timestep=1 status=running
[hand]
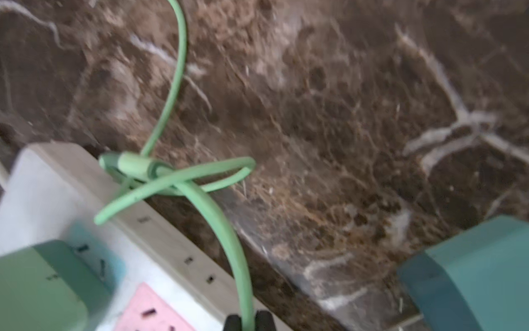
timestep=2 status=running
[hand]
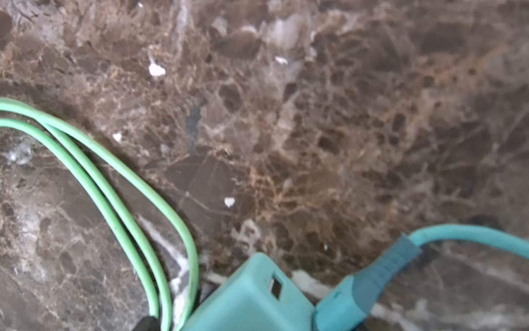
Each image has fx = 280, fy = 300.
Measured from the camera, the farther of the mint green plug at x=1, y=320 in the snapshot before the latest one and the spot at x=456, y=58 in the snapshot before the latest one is the spot at x=456, y=58 in the snapshot before the latest one.
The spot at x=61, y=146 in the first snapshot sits 14.0cm from the camera.
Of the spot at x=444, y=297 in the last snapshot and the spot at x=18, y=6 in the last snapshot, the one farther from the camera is the spot at x=18, y=6 in the last snapshot.
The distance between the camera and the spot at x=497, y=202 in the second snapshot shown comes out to 9.0cm.
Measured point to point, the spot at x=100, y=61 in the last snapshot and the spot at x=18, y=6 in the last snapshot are 5.1cm apart.
